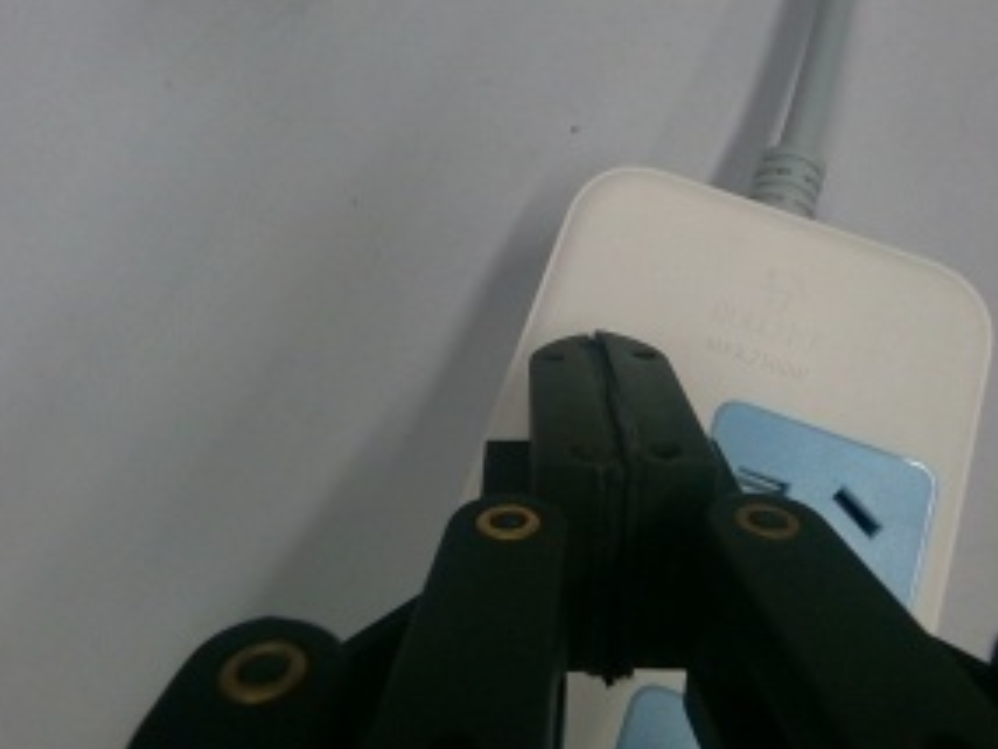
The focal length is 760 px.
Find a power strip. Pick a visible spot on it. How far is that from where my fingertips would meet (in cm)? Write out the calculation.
Where the fingertips would meet: pixel (586, 400), depth ≈ 11.4 cm
Power strip: pixel (814, 323), depth ≈ 11.8 cm
Forward = object depth − fingertip depth = 11.8 − 11.4 = 0.4 cm
Right of the fingertips ≈ 3.6 cm
Down from the fingertips ≈ -1.2 cm
Distance = √(forward² + right² + down²) = √(0.4² + 3.6² + (-1.2)²) = 3.8 cm
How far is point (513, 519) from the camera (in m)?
0.070
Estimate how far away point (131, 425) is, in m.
0.141
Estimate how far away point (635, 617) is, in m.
0.075
